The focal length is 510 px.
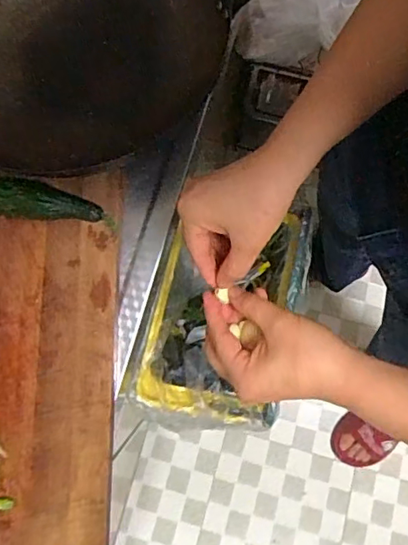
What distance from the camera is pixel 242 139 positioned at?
0.984 meters

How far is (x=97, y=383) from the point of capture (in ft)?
1.601

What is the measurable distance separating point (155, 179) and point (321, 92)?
0.215 m

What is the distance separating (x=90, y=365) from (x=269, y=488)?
885mm

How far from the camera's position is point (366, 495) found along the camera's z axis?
1.231 m

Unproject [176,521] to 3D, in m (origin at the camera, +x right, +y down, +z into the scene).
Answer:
(-0.048, 0.506, 1.253)

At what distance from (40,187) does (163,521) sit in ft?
3.204

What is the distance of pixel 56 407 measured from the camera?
0.489 meters

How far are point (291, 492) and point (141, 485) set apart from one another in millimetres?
325

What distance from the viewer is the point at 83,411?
1.598 ft

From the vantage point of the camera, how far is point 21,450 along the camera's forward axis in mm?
490

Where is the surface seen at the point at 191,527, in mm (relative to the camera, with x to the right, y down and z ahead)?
(-16, 517, 1248)

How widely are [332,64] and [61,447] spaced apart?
38.7 centimetres

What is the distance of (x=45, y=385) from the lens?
1.613ft

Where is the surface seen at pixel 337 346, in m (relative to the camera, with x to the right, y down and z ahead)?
(0.102, 0.051, 0.398)

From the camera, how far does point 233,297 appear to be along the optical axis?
0.443 m

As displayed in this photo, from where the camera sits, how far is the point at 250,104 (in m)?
0.955

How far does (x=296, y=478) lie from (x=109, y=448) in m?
0.870
